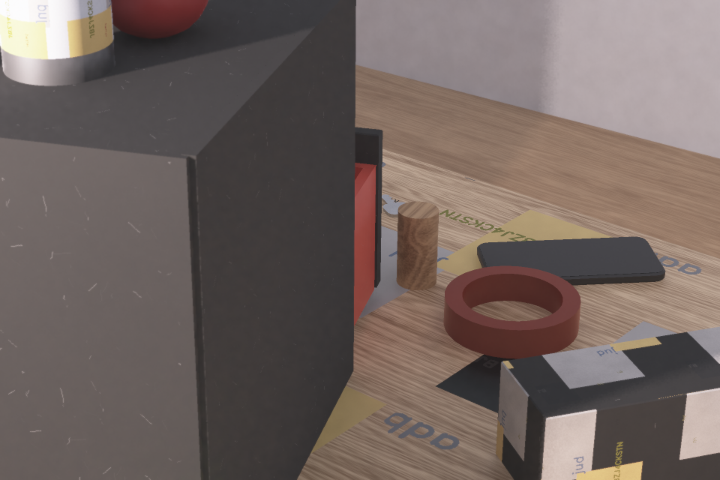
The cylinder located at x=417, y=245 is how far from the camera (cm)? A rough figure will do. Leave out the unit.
120
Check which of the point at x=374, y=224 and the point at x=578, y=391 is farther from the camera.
point at x=374, y=224
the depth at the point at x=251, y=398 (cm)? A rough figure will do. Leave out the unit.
86
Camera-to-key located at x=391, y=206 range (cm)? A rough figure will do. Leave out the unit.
135
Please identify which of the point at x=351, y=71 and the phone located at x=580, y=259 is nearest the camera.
point at x=351, y=71
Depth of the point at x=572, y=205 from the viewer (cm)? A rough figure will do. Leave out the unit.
363
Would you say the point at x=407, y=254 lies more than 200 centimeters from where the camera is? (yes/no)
No
